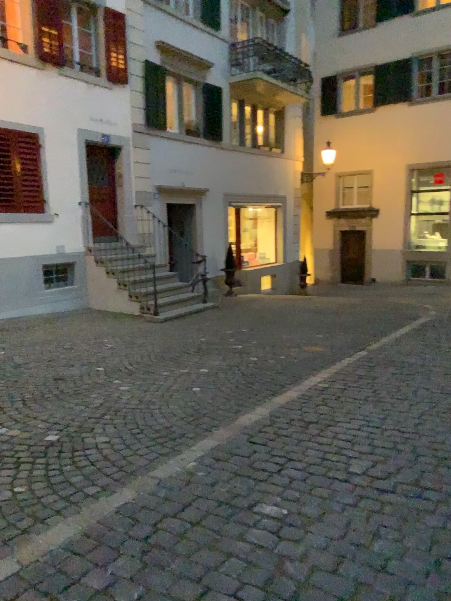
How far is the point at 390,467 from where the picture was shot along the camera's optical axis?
311 cm

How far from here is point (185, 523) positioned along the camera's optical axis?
2.50 m

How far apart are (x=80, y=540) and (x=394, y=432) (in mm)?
2362

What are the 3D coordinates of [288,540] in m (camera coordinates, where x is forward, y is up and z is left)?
(2.35, -1.17, -0.31)

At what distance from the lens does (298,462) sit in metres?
3.21

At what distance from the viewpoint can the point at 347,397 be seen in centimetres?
457

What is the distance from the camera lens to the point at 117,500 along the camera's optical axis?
8.97 feet

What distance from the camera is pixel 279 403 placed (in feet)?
14.5

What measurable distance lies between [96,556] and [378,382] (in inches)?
137

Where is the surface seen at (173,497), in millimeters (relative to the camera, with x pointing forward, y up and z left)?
(2760, -1137, 283)

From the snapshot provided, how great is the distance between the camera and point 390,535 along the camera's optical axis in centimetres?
238

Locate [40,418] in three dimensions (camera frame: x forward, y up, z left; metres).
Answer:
(3.98, -1.00, 1.48)

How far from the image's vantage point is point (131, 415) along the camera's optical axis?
4105 millimetres

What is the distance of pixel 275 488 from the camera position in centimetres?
286

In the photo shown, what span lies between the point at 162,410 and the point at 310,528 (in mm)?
2049
